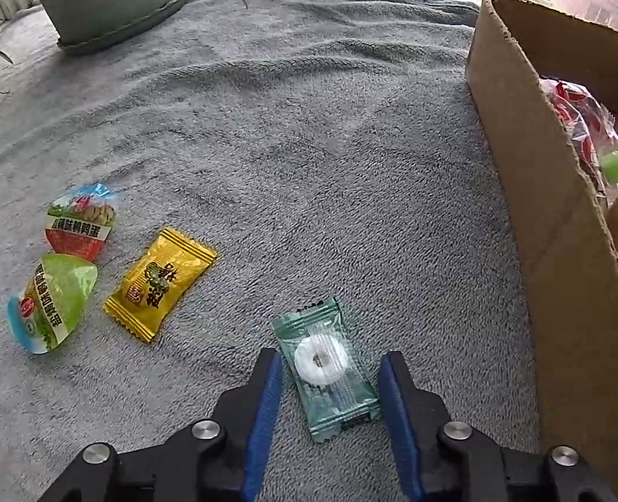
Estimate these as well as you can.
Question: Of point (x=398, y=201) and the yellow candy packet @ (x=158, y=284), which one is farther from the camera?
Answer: point (x=398, y=201)

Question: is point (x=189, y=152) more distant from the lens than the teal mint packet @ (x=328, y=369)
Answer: Yep

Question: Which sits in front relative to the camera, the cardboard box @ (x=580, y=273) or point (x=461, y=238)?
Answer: cardboard box @ (x=580, y=273)

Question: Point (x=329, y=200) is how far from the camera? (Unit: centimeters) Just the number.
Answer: 16

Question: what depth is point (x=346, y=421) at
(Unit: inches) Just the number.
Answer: 4

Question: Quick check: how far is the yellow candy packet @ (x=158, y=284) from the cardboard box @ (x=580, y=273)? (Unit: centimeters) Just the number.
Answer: 15

